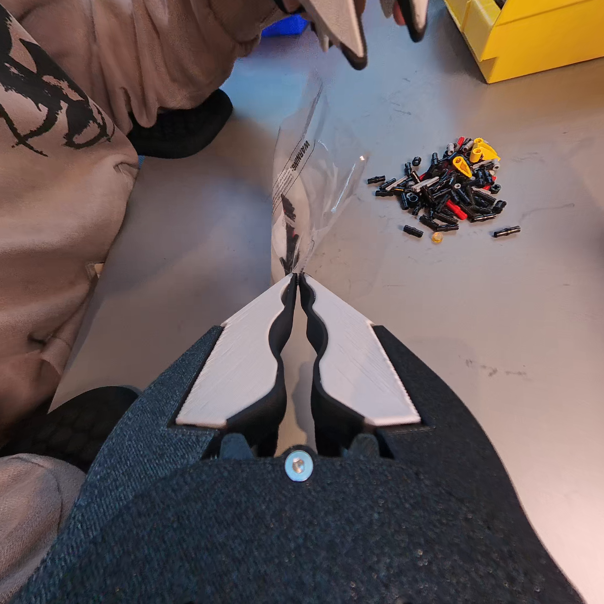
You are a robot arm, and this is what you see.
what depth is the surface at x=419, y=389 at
Around 72 mm

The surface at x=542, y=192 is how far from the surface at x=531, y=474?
Around 206 mm

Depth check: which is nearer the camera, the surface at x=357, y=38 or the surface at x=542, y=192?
The surface at x=357, y=38

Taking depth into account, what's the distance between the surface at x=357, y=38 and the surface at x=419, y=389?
Around 157 mm

